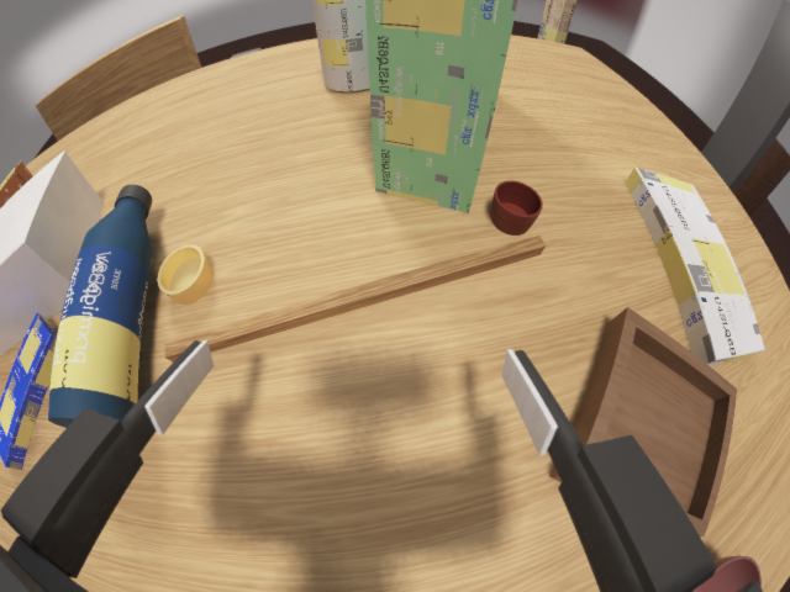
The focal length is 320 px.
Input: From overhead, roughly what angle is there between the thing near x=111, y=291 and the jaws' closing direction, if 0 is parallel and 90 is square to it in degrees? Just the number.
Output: 76
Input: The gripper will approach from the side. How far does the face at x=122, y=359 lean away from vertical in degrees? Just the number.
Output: 4
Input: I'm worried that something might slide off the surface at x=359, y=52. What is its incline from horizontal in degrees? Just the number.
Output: 90
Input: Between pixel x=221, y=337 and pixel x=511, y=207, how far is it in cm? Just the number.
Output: 19.6
